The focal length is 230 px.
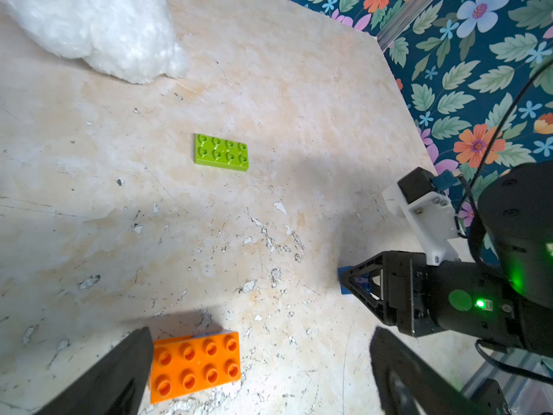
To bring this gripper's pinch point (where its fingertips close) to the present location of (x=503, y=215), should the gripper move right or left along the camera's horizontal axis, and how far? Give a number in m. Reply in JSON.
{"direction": "right", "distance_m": 0.124}

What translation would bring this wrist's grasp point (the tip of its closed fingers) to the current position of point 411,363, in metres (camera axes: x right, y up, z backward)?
(0.047, 0.006, 0.021)

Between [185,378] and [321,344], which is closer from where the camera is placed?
[185,378]

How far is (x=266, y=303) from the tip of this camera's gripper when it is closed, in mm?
160

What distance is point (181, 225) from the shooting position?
22.8cm

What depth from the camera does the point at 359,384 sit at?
0.898 feet

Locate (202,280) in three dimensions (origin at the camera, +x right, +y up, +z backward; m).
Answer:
(-0.073, -0.067, -0.221)

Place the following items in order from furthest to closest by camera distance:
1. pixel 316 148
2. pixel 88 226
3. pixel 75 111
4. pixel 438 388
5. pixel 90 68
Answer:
1. pixel 316 148
2. pixel 90 68
3. pixel 75 111
4. pixel 88 226
5. pixel 438 388

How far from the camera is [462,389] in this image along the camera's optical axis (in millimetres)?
361

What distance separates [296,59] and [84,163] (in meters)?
0.37

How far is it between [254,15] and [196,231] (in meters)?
0.38

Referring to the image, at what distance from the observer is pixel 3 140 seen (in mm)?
177

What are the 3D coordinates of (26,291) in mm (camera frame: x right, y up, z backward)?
(-182, -57, -157)

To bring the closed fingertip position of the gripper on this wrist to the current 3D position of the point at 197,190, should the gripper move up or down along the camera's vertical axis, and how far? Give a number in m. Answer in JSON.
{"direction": "up", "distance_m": 0.068}

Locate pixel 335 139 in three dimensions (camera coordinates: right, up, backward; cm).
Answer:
(10.0, 11.0, -40.6)

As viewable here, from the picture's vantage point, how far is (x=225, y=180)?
0.27m

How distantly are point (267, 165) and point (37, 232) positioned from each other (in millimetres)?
234

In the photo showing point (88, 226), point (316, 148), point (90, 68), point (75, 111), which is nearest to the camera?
point (88, 226)

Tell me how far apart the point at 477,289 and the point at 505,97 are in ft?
1.81

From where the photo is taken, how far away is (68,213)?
7.25 inches

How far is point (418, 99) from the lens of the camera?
2.114ft

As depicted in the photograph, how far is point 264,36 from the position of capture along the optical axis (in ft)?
1.31

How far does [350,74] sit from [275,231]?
0.41 meters

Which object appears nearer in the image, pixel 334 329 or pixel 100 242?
pixel 100 242

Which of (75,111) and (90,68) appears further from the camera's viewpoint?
(90,68)

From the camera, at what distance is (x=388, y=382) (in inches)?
3.37

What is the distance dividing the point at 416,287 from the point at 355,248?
0.465 ft
